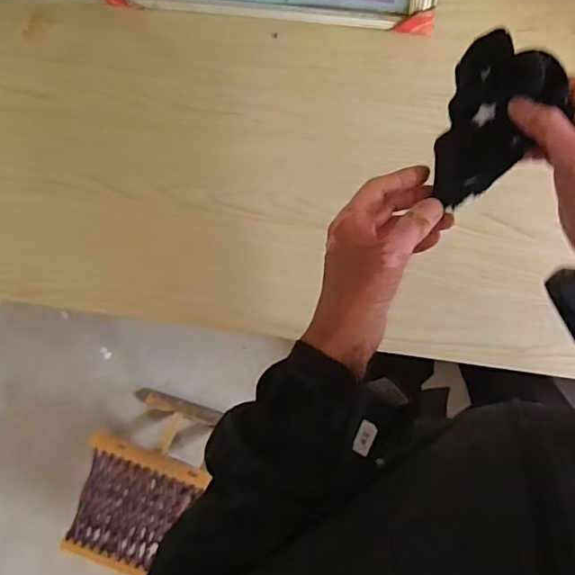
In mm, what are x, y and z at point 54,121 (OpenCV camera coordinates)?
(-352, -261, 776)

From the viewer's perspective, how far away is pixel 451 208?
1.422 feet

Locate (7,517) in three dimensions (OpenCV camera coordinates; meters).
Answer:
(-0.851, 0.674, 1.887)

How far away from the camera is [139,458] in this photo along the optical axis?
139.3 cm

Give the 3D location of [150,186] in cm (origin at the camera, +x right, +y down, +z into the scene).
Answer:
(-20.4, -16.1, 77.8)

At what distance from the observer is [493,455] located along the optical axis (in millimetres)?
313

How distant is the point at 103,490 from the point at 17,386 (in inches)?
21.48

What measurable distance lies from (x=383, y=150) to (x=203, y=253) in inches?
12.17

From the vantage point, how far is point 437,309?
2.245 ft

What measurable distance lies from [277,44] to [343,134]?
0.160 meters

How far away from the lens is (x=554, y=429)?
0.970 ft

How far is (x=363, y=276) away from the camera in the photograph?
38.0 cm

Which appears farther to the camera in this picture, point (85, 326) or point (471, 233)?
point (85, 326)

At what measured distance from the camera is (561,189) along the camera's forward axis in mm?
354

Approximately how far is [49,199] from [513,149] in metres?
0.693

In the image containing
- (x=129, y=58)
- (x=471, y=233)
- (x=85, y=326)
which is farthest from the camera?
(x=85, y=326)

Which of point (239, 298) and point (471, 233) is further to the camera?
point (239, 298)

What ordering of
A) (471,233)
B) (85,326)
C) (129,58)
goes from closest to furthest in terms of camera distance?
1. (471,233)
2. (129,58)
3. (85,326)

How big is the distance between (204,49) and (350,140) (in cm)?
25.7

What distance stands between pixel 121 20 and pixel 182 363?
3.616 ft

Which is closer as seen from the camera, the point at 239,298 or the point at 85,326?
the point at 239,298

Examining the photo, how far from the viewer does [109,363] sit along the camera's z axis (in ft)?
5.375

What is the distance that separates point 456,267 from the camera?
673 millimetres
